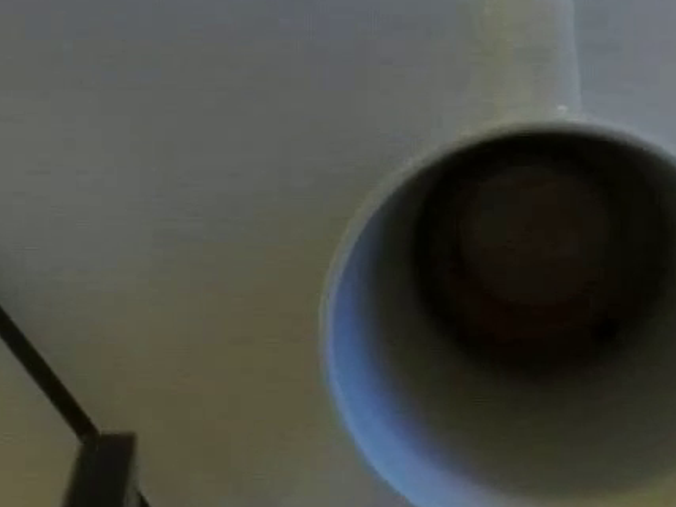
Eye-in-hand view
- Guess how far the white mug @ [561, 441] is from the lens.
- around 0.257 m
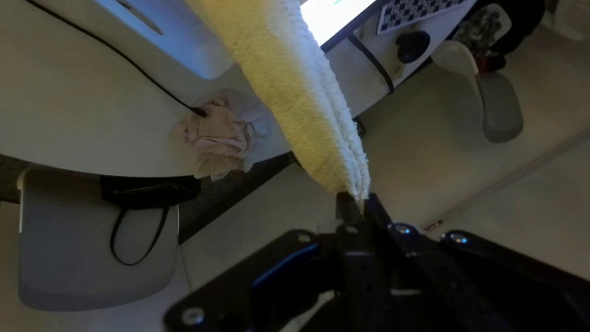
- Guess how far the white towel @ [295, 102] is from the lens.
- around 0.149 m
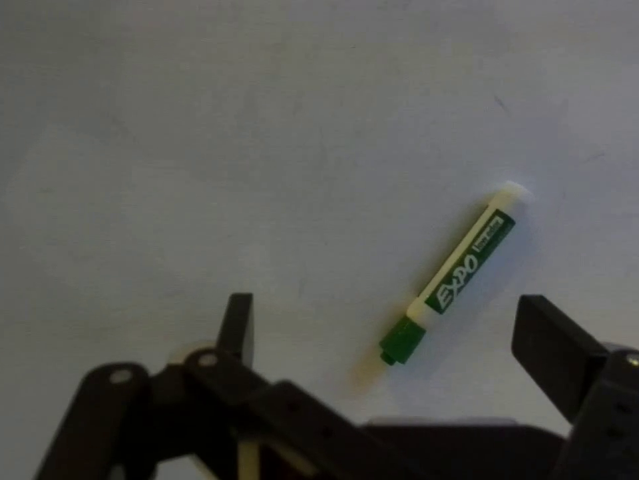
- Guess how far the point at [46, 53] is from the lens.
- around 0.256 m
